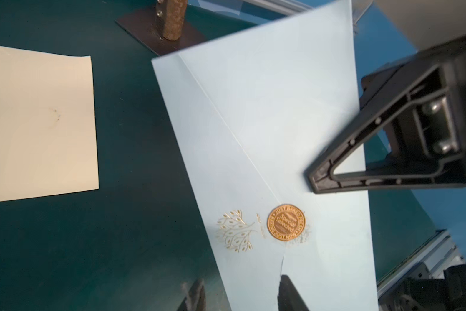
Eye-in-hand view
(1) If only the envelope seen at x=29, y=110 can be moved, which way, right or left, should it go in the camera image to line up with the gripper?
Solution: right
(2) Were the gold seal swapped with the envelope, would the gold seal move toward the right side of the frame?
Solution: no
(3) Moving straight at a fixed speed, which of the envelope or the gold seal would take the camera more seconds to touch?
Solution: the envelope
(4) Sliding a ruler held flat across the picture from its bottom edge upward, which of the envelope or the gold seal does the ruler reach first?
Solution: the gold seal
